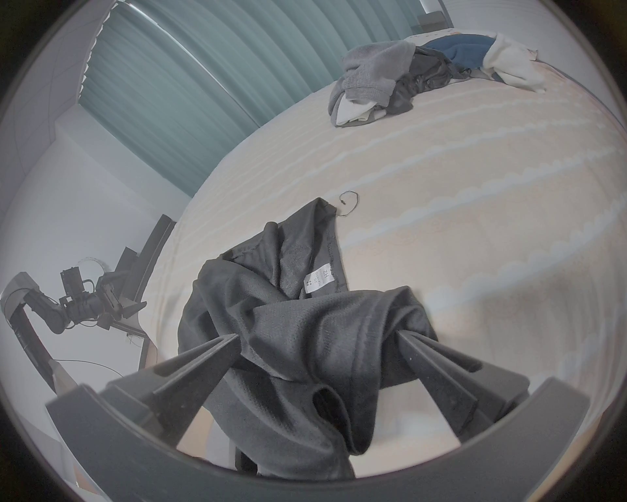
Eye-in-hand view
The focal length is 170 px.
> Where along the depth axis is point (x=415, y=354), counting from the camera? Use mm. Roughly is fine. Return JSON.
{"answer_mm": 67}
> How far would I have to move to get from point (x=415, y=354) to point (x=358, y=213) in a straight line? Use mm. Roughly is fine. Return JSON.
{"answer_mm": 137}
> Point (x=309, y=240) or point (x=279, y=200), farther from camera? Return JSON.
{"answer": "point (x=279, y=200)"}
